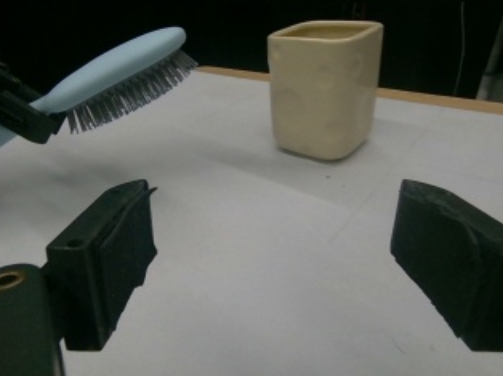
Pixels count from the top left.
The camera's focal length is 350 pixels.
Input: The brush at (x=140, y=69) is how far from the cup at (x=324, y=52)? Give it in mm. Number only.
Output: 138
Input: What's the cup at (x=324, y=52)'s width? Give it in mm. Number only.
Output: 91
